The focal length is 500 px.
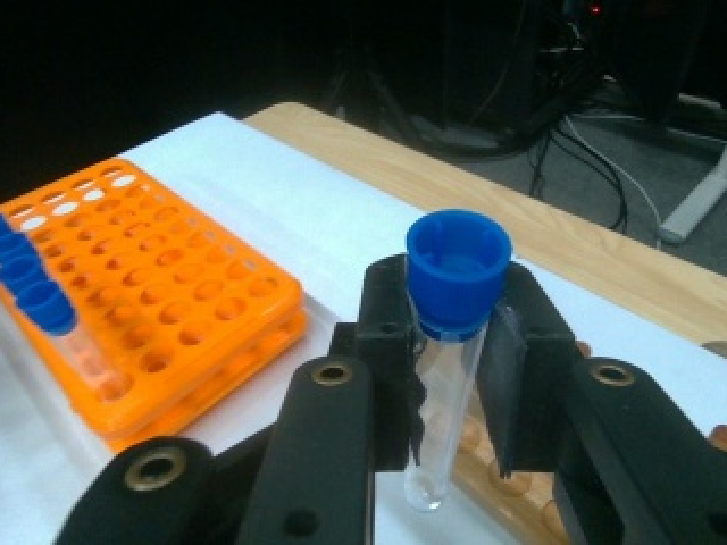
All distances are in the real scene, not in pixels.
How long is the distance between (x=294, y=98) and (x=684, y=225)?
3.893 ft

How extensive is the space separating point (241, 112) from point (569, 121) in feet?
3.825

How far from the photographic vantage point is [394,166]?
0.500m

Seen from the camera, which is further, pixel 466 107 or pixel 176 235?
pixel 466 107

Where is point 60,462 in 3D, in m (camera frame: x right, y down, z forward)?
(-0.162, 0.102, 0.274)

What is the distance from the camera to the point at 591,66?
1.744 metres

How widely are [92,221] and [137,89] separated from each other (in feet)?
3.006

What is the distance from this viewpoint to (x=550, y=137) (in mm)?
1696

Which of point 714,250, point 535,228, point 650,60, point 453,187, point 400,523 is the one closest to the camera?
point 400,523

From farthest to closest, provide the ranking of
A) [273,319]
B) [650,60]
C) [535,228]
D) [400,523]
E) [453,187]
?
[650,60] → [453,187] → [535,228] → [273,319] → [400,523]

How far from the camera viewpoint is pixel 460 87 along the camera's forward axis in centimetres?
150.7

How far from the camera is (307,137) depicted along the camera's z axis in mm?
559

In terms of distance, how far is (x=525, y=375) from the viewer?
0.229 feet

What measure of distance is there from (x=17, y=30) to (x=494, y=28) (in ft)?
3.635

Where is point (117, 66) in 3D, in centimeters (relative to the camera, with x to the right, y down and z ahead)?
(-51.9, -43.5, 107.1)

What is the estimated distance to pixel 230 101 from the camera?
1.366 metres

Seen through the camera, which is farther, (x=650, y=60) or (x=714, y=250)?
(x=650, y=60)

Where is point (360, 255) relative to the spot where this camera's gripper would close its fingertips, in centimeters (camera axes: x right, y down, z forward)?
(-1.8, -1.9, 26.5)

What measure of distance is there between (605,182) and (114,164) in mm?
1449

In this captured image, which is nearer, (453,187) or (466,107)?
(453,187)

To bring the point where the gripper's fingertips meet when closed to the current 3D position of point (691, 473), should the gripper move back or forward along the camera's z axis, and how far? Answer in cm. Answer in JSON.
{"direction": "back", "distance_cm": 6.5}

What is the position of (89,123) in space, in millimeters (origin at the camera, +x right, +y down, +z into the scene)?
(-569, -311, 1062)

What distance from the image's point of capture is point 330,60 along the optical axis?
1.544m

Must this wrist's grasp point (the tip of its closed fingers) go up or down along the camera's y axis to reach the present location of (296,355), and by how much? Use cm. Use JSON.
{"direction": "down", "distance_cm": 4.5}

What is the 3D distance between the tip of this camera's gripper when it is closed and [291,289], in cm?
18.1

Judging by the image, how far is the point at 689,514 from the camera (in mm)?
42

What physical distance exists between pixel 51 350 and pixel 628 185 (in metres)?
1.580
